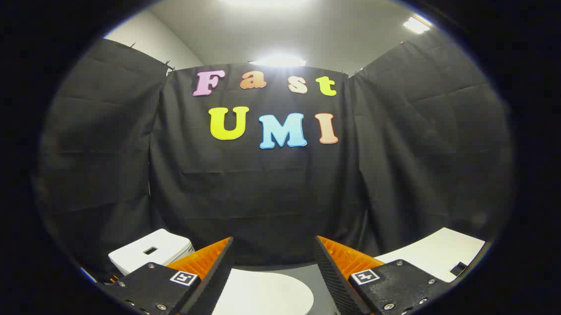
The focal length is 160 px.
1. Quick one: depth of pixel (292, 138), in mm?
About 1244 mm from the camera.
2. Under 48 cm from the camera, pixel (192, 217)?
No
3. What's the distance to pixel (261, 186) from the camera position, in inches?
Approximately 44.8 in.
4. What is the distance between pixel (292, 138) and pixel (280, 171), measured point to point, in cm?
About 30.4 cm apart.
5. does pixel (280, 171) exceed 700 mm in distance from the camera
Yes
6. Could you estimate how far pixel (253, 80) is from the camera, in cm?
Its depth is about 133.9 cm.
